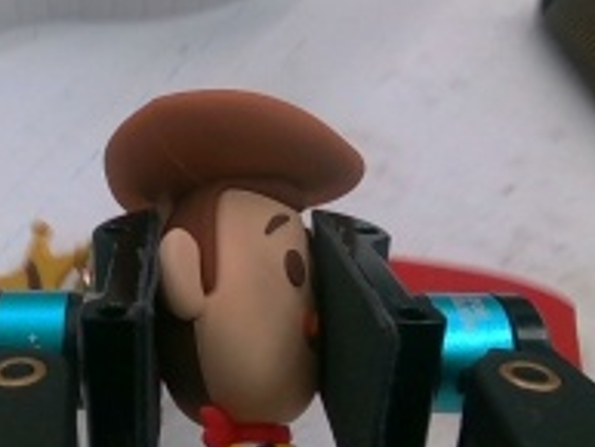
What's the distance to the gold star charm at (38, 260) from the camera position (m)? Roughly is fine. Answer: 0.15 m, roughly.
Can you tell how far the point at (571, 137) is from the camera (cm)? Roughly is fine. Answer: Its depth is about 22 cm.
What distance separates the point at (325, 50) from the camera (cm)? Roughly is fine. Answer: About 23 cm from the camera.
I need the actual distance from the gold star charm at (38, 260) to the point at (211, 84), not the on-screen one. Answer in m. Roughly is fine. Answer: I'd say 0.08 m.
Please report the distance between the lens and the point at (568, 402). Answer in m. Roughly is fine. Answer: Around 0.07 m.
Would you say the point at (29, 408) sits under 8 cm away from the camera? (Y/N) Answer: Y
